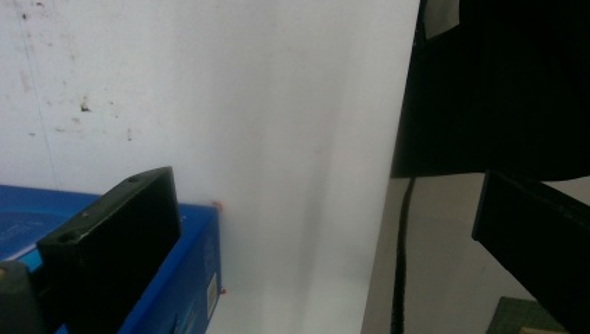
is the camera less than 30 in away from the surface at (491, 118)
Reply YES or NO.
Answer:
YES.
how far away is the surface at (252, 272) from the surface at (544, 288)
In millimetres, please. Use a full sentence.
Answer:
The vector from the surface at (544, 288) to the surface at (252, 272) has a length of 253 mm.
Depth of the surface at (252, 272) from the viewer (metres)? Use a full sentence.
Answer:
The surface at (252, 272) has a depth from the camera of 0.292 m.
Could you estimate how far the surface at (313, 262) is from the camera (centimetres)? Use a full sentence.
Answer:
The surface at (313, 262) has a depth from the camera of 28.4 cm.
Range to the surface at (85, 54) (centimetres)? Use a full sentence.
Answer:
In this image, the depth of the surface at (85, 54) is roughly 23.6 cm.
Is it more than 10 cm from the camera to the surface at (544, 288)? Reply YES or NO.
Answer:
NO.
